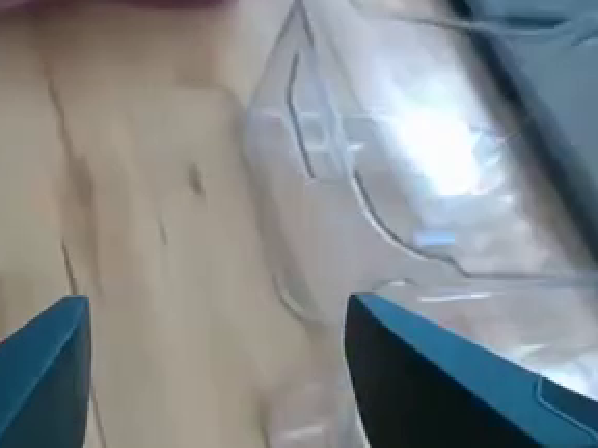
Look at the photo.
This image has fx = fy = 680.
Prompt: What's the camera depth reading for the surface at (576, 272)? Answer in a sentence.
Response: The surface at (576, 272) has a depth from the camera of 19.4in.

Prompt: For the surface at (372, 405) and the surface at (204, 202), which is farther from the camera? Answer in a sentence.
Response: Of the surface at (372, 405) and the surface at (204, 202), the more remote from the camera is the surface at (204, 202).

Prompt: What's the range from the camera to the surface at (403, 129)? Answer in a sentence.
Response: The surface at (403, 129) has a depth from the camera of 19.2in.

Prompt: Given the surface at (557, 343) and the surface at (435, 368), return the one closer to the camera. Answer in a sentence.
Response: Comparing how far the surface at (557, 343) and the surface at (435, 368) are from the camera, the nearer is the surface at (435, 368).

